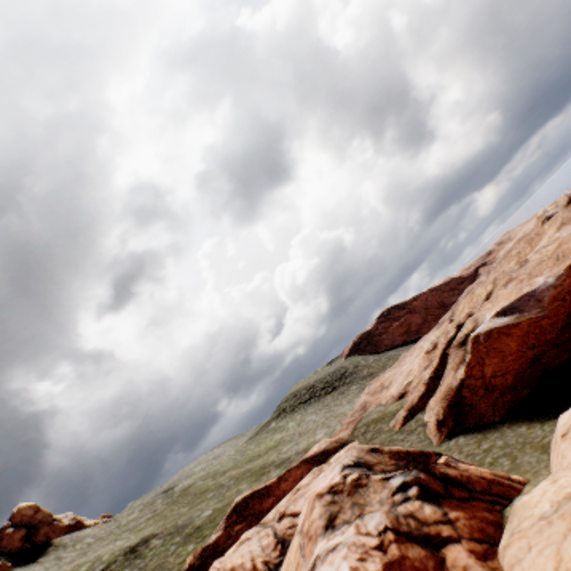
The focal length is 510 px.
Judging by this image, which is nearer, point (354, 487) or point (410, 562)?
point (410, 562)

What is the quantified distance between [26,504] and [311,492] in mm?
56705

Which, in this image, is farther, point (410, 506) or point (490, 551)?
point (410, 506)

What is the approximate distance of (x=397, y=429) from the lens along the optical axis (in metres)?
41.8

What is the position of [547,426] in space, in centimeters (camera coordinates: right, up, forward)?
(1505, -823, 2842)

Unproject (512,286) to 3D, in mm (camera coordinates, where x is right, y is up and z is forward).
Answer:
(18867, -329, 42305)

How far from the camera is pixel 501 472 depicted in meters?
24.3

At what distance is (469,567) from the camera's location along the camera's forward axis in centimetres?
1666

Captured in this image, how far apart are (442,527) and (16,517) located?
6641 centimetres

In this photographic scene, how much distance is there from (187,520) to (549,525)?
1627 inches

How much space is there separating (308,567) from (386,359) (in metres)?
53.2

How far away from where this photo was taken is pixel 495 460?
1119 inches

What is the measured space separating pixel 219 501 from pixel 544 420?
34.0 m

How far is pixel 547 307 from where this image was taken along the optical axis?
33.8m

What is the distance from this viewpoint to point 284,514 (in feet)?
107

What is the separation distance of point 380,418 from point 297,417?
25.5 m

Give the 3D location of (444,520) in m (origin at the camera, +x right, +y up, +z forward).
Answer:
(6.12, -9.14, 18.78)

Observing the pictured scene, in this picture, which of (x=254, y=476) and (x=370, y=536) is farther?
(x=254, y=476)

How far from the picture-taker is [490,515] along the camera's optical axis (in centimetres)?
1973

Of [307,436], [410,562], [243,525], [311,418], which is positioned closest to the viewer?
[410,562]

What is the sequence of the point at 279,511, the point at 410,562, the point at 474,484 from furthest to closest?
1. the point at 279,511
2. the point at 474,484
3. the point at 410,562

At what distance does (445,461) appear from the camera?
23.7 m

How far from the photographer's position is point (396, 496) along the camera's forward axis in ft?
67.9
